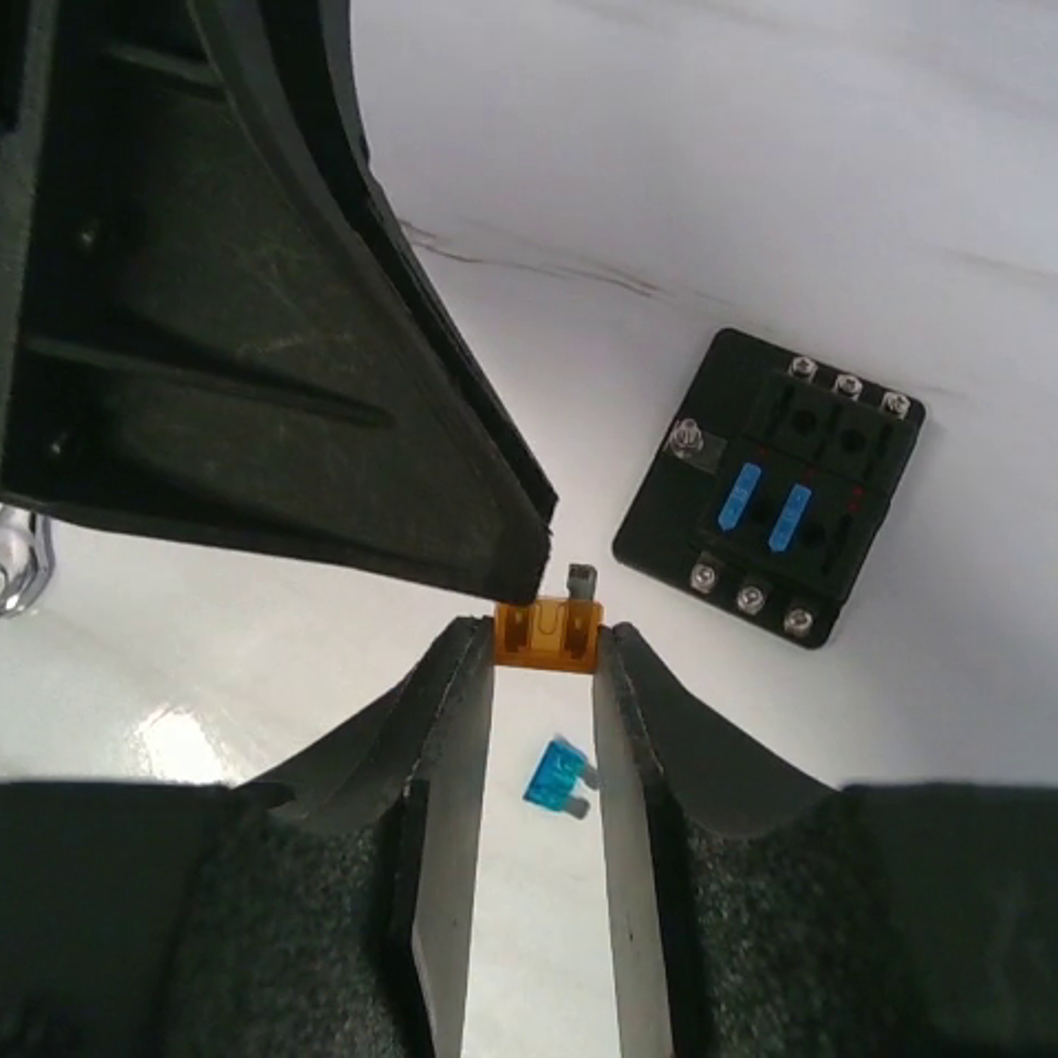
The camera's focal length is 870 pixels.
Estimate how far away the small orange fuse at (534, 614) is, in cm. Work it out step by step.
Physical size ≈ 1.7 cm
Edges: (496, 611), (599, 620)
Apparent size = √((599 - 496)² + (620 - 611)²) = 103 px
Distance from the camera = focal length · physical size / apparent size = 870 · 1.7 / 103 = 14.4 cm
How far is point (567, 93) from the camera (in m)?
0.309
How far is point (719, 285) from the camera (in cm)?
28.3
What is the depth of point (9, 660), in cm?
28.9
